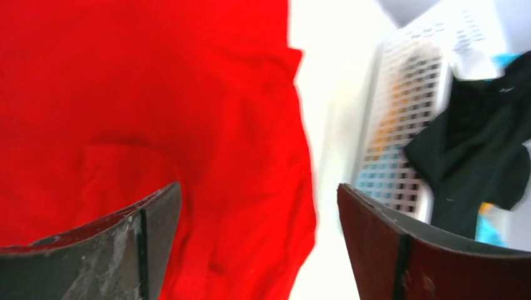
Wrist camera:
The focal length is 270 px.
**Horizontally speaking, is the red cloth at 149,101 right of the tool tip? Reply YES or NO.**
NO

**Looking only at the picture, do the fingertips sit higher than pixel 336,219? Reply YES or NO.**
YES

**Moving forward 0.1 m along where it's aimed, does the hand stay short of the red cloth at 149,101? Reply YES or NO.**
NO

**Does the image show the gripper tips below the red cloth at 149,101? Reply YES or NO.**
YES

